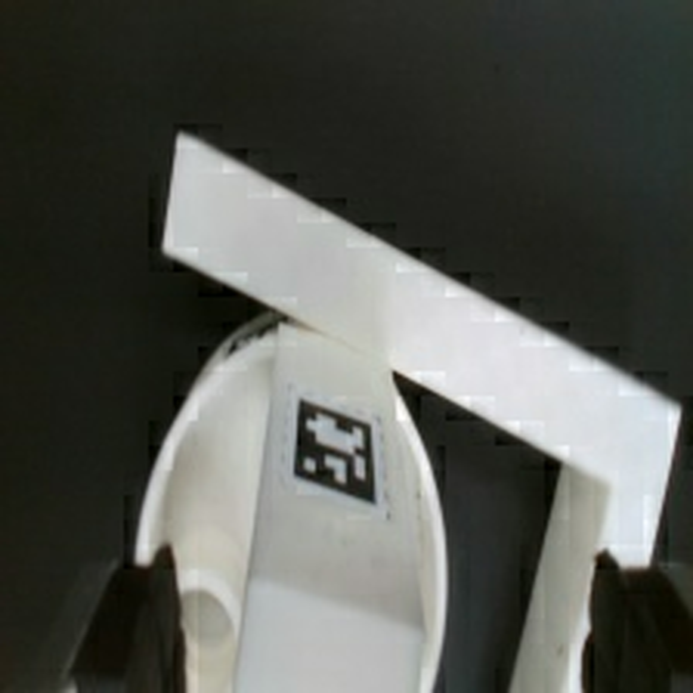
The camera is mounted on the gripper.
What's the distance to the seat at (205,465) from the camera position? ~17.4 cm
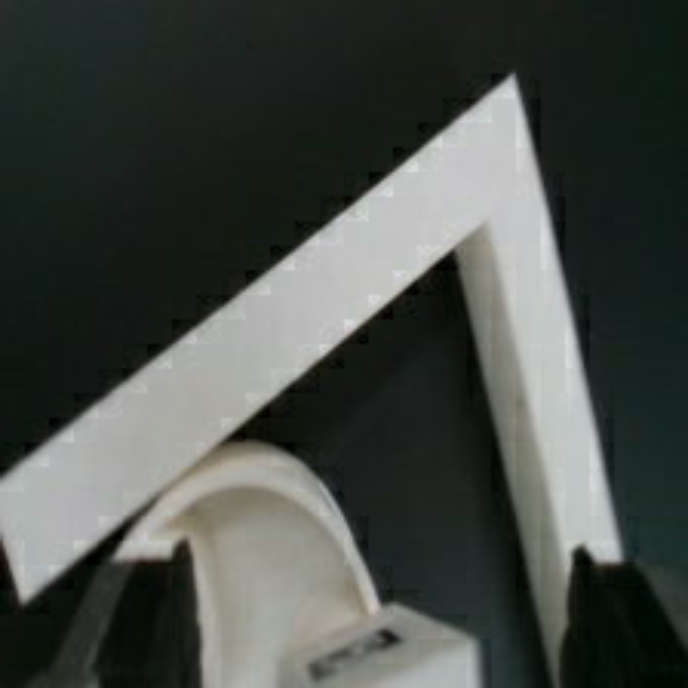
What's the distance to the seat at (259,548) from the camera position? ~16.7 cm
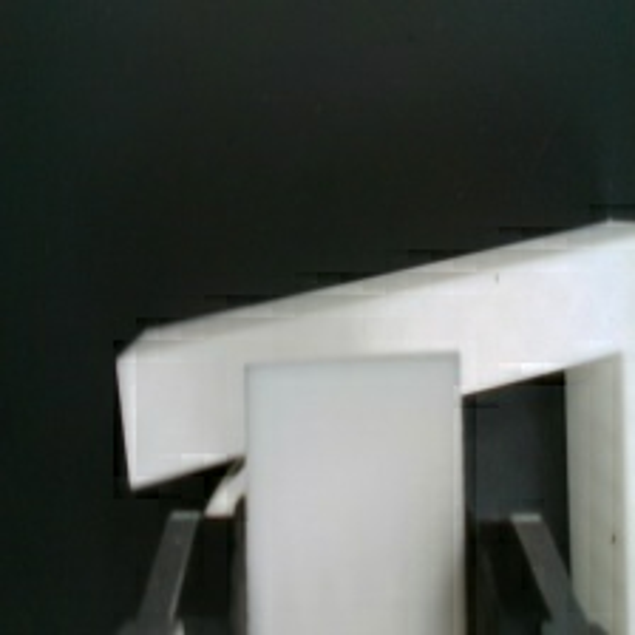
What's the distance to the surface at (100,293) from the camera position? ~15.1 cm
